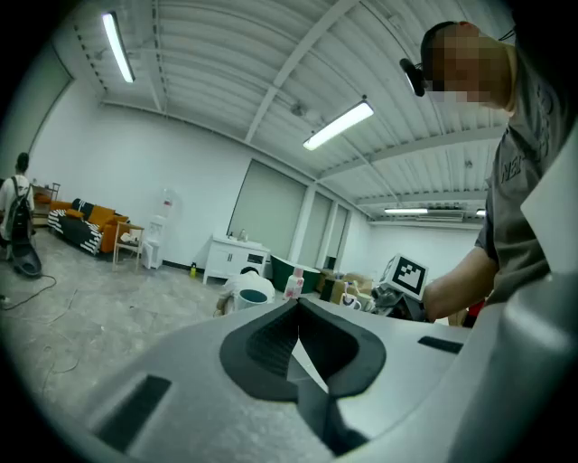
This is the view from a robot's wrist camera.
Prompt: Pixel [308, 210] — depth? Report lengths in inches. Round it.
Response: It's roughly 136 in from the lens.

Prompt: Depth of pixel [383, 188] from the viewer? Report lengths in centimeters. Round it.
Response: The depth is 303 cm.

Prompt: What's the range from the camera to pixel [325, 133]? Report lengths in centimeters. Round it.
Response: That's 160 cm.

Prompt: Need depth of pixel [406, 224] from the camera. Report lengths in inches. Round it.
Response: About 144 in from the camera.

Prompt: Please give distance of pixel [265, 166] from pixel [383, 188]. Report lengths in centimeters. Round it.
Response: The distance is about 295 cm.

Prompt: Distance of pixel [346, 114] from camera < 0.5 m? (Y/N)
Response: N

